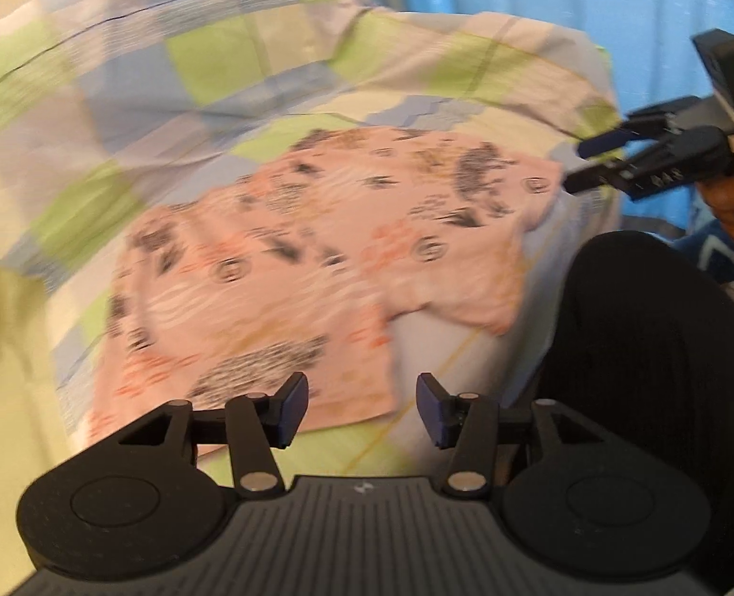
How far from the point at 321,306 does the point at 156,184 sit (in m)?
0.419

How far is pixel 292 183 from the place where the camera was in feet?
1.336

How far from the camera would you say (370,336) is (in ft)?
0.880

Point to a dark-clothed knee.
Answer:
(646, 333)

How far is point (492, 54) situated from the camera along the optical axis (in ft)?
1.555

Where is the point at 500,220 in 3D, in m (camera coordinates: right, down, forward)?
(0.137, -0.079, 0.339)

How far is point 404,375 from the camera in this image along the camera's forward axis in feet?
0.819

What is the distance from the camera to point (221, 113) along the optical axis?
0.540m

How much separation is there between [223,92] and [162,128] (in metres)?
0.139

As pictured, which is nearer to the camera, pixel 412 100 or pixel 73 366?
pixel 73 366

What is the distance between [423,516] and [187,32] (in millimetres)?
690

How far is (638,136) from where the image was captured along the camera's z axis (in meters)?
0.192

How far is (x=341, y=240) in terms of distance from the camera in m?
0.334

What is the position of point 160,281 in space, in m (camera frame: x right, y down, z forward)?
(-0.228, -0.017, 0.343)

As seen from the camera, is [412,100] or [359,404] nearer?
[359,404]

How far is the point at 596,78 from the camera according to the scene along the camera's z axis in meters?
0.406

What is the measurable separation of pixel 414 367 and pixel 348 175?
0.246 metres

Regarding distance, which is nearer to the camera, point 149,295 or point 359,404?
point 359,404
